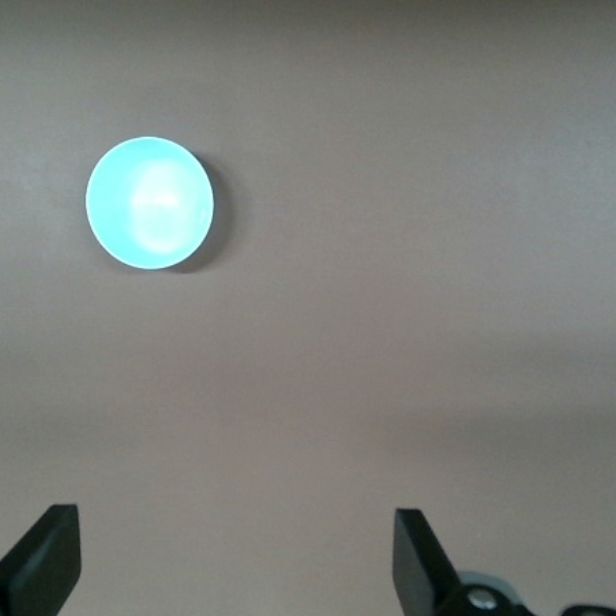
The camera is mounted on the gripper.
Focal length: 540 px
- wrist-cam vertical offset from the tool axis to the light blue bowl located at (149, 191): Up by 14.9cm
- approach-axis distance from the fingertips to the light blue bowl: 38.5cm
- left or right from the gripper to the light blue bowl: Left
